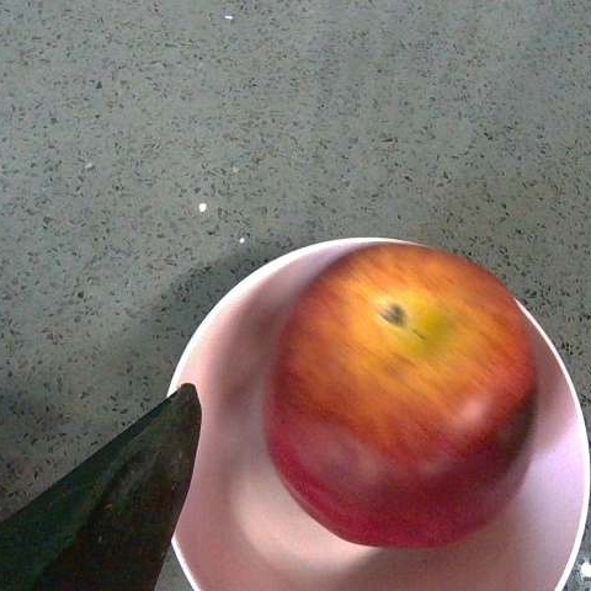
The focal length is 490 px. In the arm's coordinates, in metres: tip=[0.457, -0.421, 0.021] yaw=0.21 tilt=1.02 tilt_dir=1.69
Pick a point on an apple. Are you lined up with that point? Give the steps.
Apple: at (402, 387)
Where the gripper would land if lowered straight down: (390, 406)
Error right in the image ≈ 0.000 m
Error up in the image ≈ 0.002 m
Image right, in the arm's axes = (cos(yaw), sin(yaw)) = (cos(0.21), sin(0.21)) = (0.978, 0.208)
Image up, in the arm's axes = (-sin(yaw), cos(yaw)) = (-0.208, 0.978)
Move = error right × image right + error up × image up = 0.000 × (0.978, 0.208) + 0.002 × (-0.208, 0.978) = (0.000, 0.002) m
Target = tip + move = (0.457, -0.421) + (0.000, 0.002) = (0.457, -0.419) m
Distance to move = √(0.000² + 0.002²) = 0.002 m
Lined up (within 0.02 m)? 0.002 < 0.02, so yes
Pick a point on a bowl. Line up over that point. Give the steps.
Bowl: at (243, 536)
Where the gripper would land if lowered straight down: (390, 406)
Error right in the image ≈ -0.029 m
Error up in the image ≈ -0.022 m
Image right, in the arm's axes = (cos(yaw), sin(yaw)) = (cos(0.21), sin(0.21)) = (0.978, 0.208)
Image up, in the arm's axes = (-sin(yaw), cos(yaw)) = (-0.208, 0.978)
Move = error right × image right + error up × image up = -0.029 × (0.978, 0.208) + (-0.022) × (-0.208, 0.978) = (-0.024, -0.028) m
Target = tip + move = (0.457, -0.421) + (-0.024, -0.028) = (0.433, -0.449) m
Distance to move = √((-0.024)² + (-0.028)²) = 0.037 m
Already lined up (within 0.02 m)? 0.037 ≥ 0.02, so no
